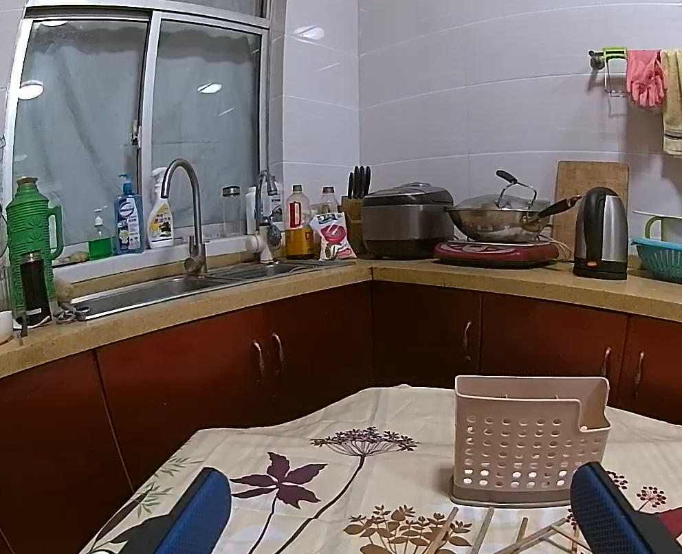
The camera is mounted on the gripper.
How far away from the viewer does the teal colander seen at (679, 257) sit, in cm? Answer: about 82.3 cm
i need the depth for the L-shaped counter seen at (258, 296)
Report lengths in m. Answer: about 0.955 m
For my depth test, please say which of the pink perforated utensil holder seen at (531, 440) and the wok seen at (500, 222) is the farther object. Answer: the wok
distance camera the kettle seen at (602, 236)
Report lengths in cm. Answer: about 87.3 cm
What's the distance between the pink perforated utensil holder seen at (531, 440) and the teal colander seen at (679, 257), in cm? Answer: about 81.9 cm
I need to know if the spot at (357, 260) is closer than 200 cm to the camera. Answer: yes
